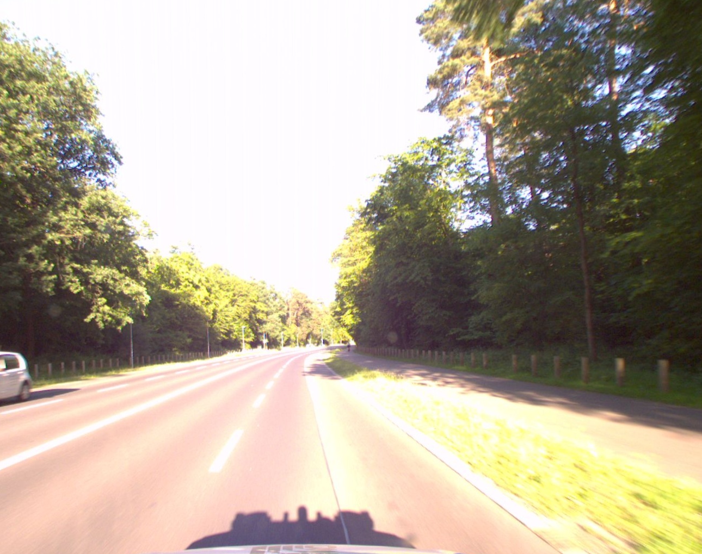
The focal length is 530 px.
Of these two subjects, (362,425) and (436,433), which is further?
(362,425)

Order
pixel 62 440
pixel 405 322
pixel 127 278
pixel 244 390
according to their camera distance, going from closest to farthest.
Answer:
pixel 62 440
pixel 244 390
pixel 127 278
pixel 405 322

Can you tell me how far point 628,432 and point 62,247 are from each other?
104 ft

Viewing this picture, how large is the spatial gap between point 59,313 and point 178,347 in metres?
33.8

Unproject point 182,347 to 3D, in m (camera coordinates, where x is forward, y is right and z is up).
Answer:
(66.74, -22.43, -9.16)

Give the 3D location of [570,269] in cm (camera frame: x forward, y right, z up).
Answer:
(2362, 895, 18)

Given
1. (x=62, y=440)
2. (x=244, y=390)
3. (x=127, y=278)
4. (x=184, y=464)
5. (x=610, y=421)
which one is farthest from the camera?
(x=127, y=278)

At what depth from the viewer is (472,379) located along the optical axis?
19.2 meters

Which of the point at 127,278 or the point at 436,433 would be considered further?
the point at 127,278

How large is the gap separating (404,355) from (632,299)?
2694cm

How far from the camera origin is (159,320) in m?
56.3

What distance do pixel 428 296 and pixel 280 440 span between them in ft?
88.5

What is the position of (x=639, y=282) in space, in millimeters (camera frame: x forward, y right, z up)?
(14531, 7191, -233)

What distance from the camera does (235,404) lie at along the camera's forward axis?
12871 mm

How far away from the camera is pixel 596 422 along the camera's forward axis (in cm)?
932

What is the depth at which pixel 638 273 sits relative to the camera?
49.0ft

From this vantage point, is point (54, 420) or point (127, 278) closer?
point (54, 420)

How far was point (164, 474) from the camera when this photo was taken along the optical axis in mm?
5768

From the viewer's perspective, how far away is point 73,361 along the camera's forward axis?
31404 mm

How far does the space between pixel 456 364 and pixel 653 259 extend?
41.3 ft

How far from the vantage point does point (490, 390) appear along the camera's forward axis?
15.3 meters

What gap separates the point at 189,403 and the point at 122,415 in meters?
2.36

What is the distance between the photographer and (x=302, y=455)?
6899mm
